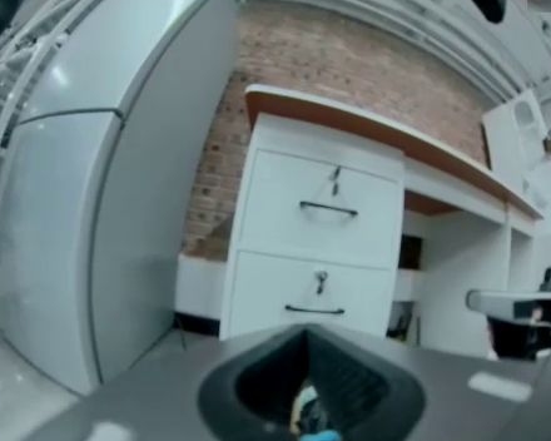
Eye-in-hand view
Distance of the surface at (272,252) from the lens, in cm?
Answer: About 32.7 cm.
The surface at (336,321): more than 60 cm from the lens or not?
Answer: No.
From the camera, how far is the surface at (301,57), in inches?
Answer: About 39.9 in.
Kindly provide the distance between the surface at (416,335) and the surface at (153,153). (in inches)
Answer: About 49.8 in.
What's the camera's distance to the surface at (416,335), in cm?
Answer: About 65.7 cm.
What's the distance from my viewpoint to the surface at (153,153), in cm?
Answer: About 49.3 cm.
